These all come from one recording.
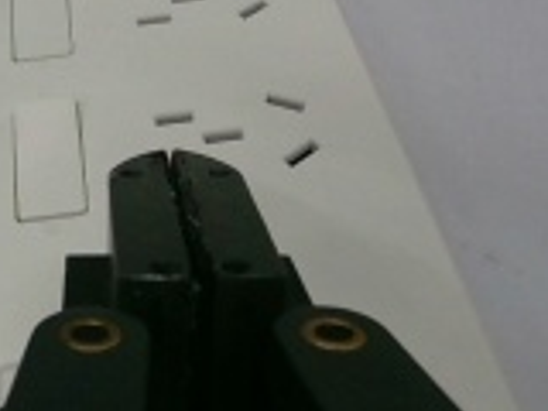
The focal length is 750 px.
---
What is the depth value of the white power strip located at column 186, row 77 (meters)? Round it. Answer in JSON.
{"value_m": 0.16}

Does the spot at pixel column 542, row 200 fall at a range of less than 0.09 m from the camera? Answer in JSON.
{"value": false}

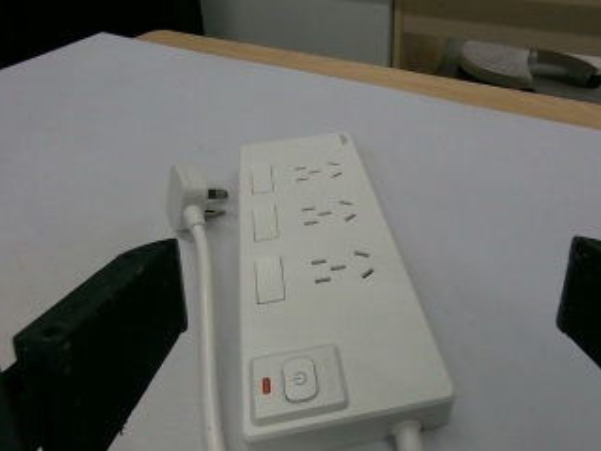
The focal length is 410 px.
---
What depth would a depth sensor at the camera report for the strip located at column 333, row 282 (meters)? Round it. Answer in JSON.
{"value_m": 0.20}

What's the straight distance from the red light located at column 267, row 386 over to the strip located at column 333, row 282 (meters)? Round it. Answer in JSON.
{"value_m": 0.06}

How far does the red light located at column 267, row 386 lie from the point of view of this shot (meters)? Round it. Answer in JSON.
{"value_m": 0.16}

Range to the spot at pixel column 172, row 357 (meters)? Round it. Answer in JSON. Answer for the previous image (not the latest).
{"value_m": 0.08}

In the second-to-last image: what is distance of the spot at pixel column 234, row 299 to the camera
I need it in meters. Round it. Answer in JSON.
{"value_m": 0.08}

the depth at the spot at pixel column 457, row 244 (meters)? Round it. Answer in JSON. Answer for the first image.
{"value_m": 0.17}

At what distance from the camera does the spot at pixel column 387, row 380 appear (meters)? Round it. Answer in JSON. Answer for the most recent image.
{"value_m": 0.16}

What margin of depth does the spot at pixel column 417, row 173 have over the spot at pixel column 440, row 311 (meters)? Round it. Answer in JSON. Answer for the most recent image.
{"value_m": 0.09}

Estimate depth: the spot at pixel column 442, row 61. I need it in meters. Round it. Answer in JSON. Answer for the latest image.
{"value_m": 1.78}

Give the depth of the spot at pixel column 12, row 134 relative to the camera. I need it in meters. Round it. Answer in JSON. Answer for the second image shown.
{"value_m": 0.41}

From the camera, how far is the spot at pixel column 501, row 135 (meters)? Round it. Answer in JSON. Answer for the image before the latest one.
{"value_m": 0.19}

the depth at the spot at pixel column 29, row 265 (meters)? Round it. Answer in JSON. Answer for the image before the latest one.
{"value_m": 0.13}

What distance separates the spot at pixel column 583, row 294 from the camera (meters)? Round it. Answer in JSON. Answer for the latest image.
{"value_m": 0.08}

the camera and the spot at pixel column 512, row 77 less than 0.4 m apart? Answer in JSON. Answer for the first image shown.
{"value": true}

